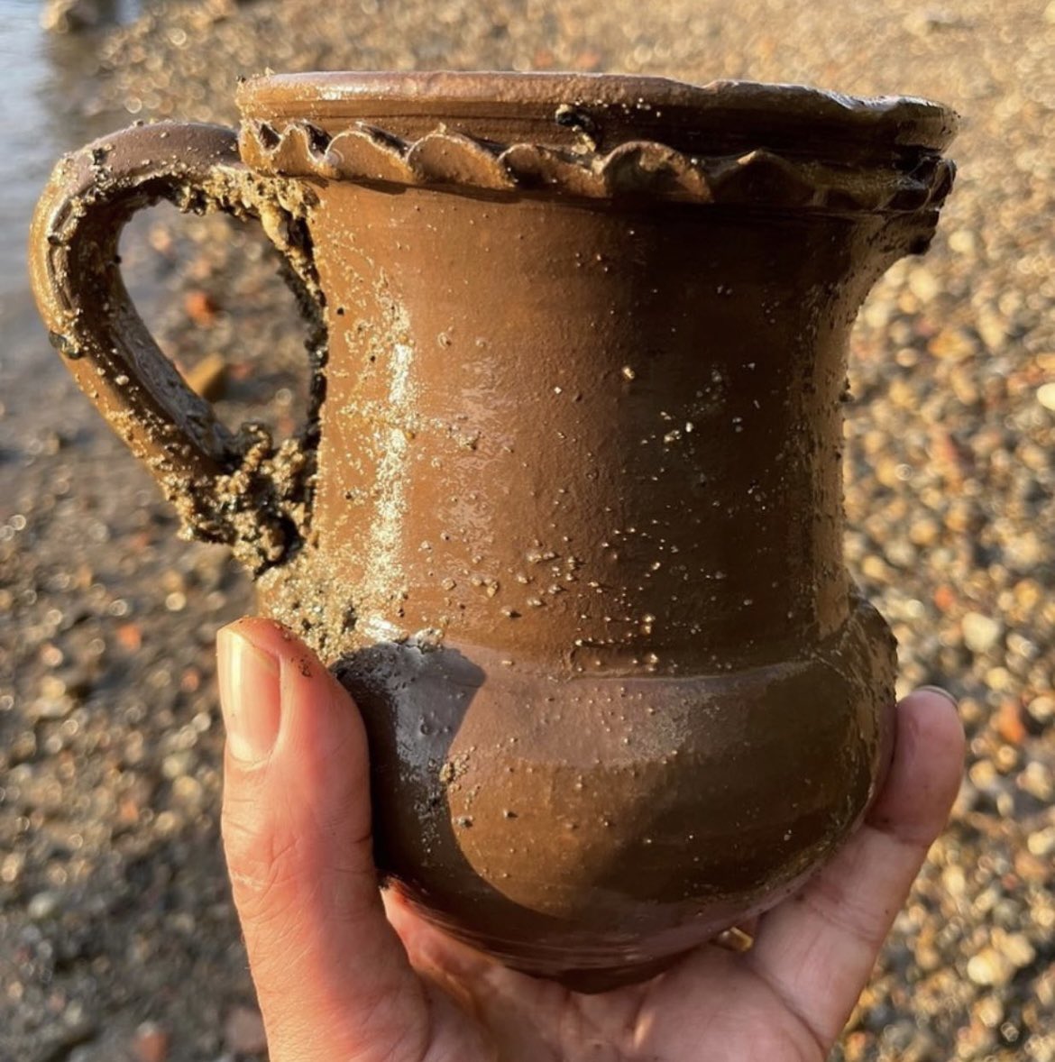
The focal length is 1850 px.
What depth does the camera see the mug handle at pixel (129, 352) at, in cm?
28.0cm
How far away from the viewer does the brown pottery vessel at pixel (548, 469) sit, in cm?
24.5cm
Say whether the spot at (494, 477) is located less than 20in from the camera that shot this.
yes
